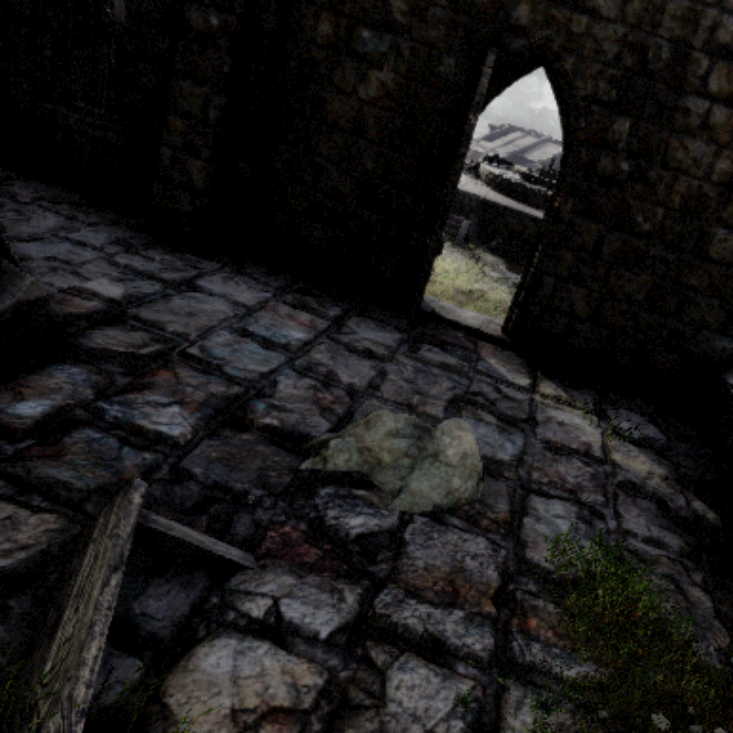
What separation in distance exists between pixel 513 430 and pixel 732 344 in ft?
12.9

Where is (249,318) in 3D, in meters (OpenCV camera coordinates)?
(-1.39, -0.60, 7.79)

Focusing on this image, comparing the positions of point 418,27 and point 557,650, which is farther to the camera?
point 418,27

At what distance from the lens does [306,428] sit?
5932 millimetres

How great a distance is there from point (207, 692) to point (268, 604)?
2.20 feet

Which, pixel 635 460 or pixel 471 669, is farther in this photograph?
pixel 635 460

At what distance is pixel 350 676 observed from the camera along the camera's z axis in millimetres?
3732

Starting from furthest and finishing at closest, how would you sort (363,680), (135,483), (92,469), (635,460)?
(635,460)
(92,469)
(135,483)
(363,680)

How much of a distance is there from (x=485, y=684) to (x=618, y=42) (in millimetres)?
7521

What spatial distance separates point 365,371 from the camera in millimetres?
7316

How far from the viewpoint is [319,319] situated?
8.32m

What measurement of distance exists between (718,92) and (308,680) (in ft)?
26.3

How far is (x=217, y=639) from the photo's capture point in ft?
12.5

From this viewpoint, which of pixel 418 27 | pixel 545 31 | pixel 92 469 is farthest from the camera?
pixel 418 27

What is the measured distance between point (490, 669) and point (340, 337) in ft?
15.9

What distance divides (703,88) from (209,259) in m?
7.10

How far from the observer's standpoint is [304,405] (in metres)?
6.28

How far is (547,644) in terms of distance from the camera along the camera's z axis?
422cm

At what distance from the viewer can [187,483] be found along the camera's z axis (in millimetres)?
4928

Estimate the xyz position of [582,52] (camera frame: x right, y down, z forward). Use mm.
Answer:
(2806, -4075, 7537)

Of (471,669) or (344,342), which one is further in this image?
(344,342)

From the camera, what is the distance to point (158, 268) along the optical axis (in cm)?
842

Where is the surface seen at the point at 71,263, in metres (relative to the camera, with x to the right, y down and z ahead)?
(-3.49, -1.25, 7.90)
